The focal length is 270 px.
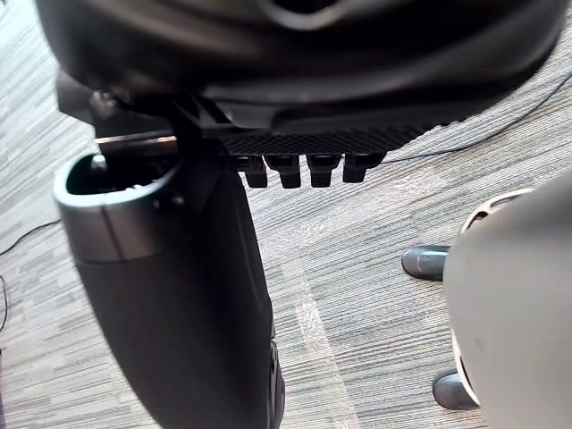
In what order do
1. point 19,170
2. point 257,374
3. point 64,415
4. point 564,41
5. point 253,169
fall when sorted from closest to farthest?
point 257,374 → point 253,169 → point 564,41 → point 64,415 → point 19,170

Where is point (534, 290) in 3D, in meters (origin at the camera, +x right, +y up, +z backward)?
(0.119, -0.034, -0.130)

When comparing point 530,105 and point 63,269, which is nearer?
point 530,105

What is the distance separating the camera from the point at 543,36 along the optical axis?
0.038 meters

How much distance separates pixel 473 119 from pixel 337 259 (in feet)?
1.298

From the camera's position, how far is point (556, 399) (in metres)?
0.114

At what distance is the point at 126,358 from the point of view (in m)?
0.046

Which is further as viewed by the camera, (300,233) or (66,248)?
(66,248)

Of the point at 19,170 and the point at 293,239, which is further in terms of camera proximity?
the point at 19,170

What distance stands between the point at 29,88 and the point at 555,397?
1767mm

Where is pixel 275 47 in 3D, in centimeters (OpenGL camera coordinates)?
(-0.2, 2.4, -3.6)

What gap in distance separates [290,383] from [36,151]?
1.304 m

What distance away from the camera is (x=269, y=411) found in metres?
0.071

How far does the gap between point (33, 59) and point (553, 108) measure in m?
1.867

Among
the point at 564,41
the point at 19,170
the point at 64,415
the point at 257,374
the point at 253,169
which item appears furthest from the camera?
the point at 19,170

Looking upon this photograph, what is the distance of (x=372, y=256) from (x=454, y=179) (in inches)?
8.78

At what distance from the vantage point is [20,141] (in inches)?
44.07

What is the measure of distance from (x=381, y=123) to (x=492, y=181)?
58.9 cm

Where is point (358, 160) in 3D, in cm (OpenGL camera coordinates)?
(2.7, 2.4, -10.6)

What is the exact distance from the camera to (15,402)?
0.964 meters

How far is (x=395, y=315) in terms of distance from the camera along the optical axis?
0.547m

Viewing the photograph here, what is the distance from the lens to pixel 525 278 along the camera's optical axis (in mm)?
137

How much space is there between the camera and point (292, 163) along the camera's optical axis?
0.106m
